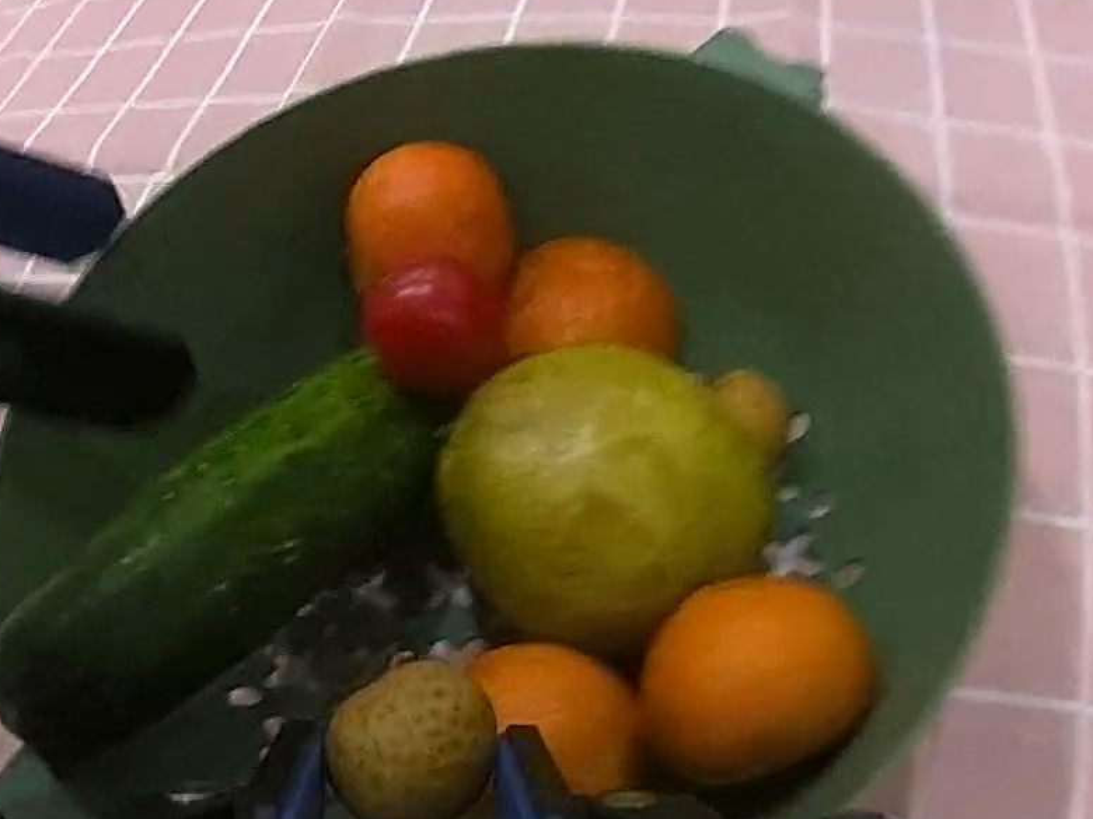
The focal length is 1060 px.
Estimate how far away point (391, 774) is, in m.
0.143
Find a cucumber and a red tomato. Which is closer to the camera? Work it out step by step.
Cucumber: at (219, 545), depth ≈ 18.3 cm
Red tomato: at (435, 325), depth ≈ 21.2 cm
Comparison: 18.3 < 21.2
Closer to the camera: cucumber
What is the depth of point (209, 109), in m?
0.385
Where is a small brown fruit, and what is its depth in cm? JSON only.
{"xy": [408, 746], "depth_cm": 14.3}
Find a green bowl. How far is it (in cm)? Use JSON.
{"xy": [875, 256], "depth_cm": 19.7}
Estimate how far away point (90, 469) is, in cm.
22.5
